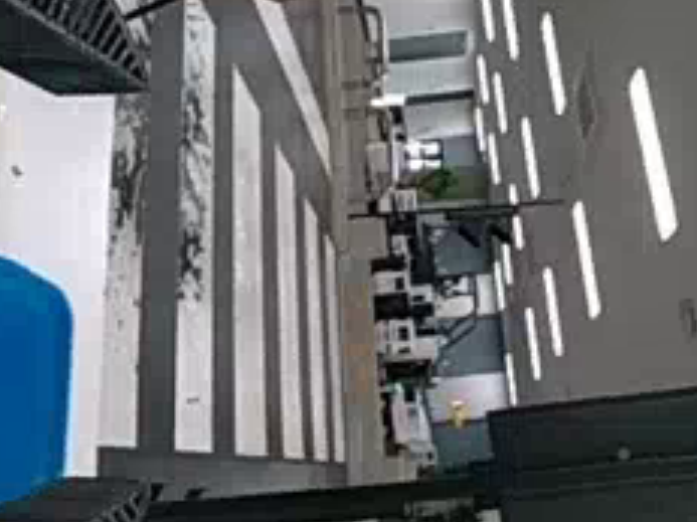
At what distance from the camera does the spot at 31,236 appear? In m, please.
0.540 m

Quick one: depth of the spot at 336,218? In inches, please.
276.0 in

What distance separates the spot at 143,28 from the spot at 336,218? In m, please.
4.374 m

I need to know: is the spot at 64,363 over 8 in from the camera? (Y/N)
Y

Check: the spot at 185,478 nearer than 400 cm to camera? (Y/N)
Y

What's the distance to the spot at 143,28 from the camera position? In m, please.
2.721 m

